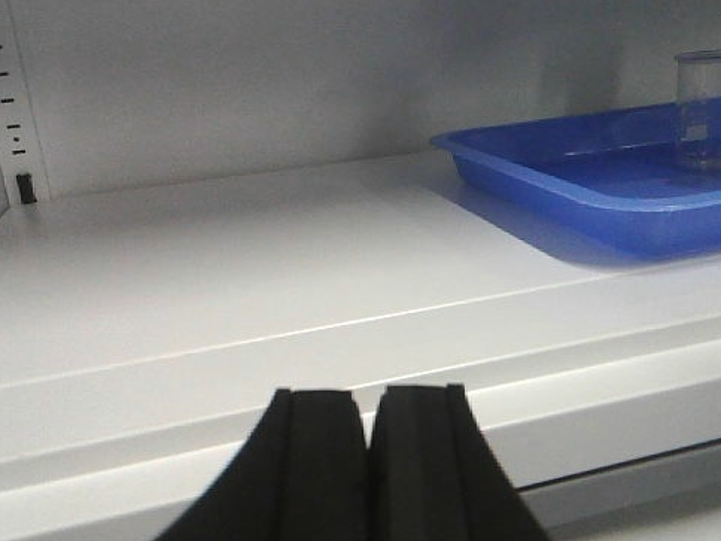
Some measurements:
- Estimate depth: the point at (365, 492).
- Approx. 91 millimeters.
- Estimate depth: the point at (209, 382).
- Approx. 265 millimeters.
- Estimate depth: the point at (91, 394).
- Approx. 264 millimeters.
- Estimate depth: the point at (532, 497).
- Approx. 242 millimeters.
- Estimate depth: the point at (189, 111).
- Approx. 600 millimeters.
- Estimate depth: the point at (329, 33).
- Approx. 610 millimeters.
